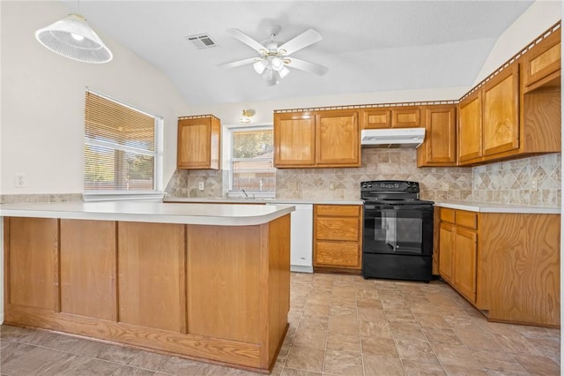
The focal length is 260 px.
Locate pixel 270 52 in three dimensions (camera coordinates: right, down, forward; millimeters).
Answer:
(-117, -1325, 2574)

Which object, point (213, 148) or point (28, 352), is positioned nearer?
point (28, 352)

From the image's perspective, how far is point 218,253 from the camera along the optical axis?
5.21ft

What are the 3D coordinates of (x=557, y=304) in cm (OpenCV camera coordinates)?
(214, 90, 204)

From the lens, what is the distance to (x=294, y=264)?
3.51 meters

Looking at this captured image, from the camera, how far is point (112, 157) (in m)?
3.22

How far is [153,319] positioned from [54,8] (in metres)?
2.89

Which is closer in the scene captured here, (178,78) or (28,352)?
(28,352)

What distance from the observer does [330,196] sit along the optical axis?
4031 millimetres

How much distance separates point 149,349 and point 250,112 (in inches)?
137

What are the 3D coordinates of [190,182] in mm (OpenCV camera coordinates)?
(-1605, -101, 4625)

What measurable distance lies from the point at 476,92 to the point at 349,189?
1.89 metres

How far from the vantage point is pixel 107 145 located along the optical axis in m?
3.12

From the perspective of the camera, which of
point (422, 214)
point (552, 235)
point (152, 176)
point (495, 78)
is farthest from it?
point (152, 176)

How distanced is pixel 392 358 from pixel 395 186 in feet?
8.18

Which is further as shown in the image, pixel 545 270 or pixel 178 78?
pixel 178 78

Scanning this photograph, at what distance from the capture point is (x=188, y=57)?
3598mm

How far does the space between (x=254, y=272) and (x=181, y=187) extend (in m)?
3.38

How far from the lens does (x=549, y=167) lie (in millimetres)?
2266

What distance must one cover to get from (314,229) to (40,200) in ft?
9.30

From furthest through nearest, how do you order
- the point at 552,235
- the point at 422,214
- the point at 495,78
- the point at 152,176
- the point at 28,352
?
1. the point at 152,176
2. the point at 422,214
3. the point at 495,78
4. the point at 552,235
5. the point at 28,352

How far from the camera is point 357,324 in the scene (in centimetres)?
211

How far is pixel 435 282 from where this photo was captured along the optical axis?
3098mm
